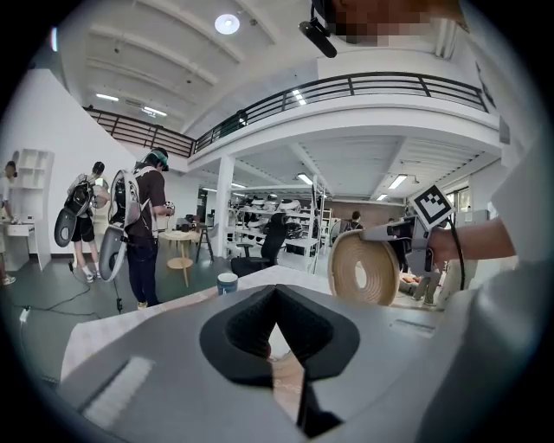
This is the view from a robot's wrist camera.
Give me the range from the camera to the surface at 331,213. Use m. 5.482
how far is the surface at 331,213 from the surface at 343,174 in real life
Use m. 2.198
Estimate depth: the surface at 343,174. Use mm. 3627
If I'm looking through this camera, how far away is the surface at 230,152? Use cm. 253.2
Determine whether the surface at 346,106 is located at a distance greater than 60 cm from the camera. Yes.
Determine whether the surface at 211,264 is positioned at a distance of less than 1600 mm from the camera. No.
